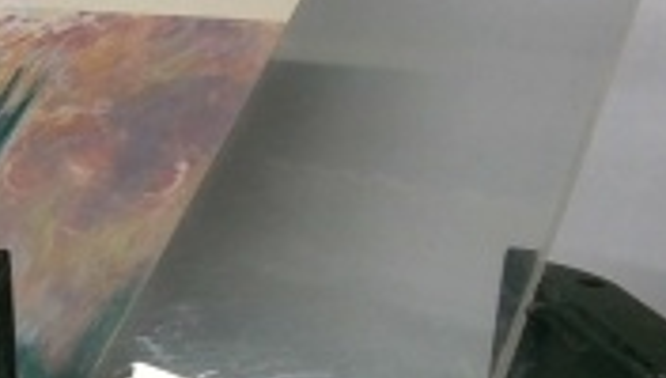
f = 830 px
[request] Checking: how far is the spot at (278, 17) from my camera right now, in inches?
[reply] about 5.1 in
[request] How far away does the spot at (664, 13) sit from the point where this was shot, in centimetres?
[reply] about 14.5 cm
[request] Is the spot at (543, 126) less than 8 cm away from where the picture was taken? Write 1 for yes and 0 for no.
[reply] 0
